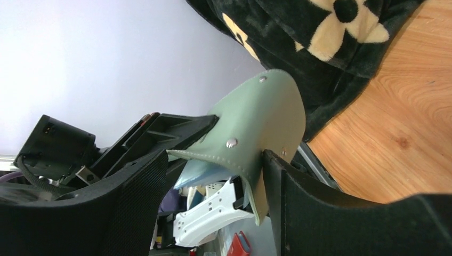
(1) Camera view: the blanket @ (321,39) left or right of the gripper? Return JSON.
Solution: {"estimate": "right"}
(2) Along the gripper's forward direction, how far do the fingertips have left to the blanket @ (321,39)? (in mm) Return JSON.
Solution: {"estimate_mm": 199}
